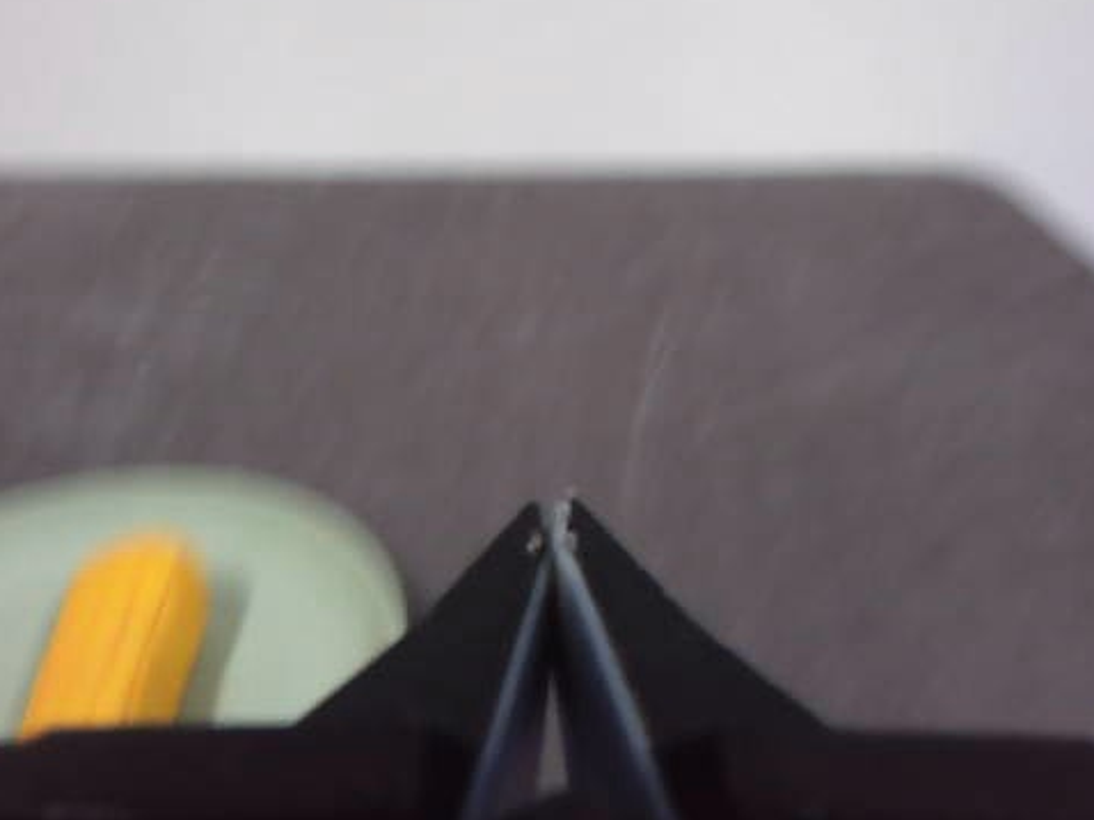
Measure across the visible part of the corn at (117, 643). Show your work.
True span ≈ 4.1 cm
Edge pixels: (55, 623), (192, 667)
Span in the image = √((192 - 55)² + (667 - 623)²) = 144 px
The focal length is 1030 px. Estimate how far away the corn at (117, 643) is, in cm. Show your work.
Distance from the camera = focal length · true span / span in the image = 1030 · 4.1 / 144 = 29.3 cm
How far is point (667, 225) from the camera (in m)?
0.699
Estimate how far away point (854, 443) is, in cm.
46.0
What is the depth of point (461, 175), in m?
0.799
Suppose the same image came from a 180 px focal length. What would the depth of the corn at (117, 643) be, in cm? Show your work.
Distance from the camera = focal length · true span / span in the image = 180 · 4.1 / 144 = 5.1 cm
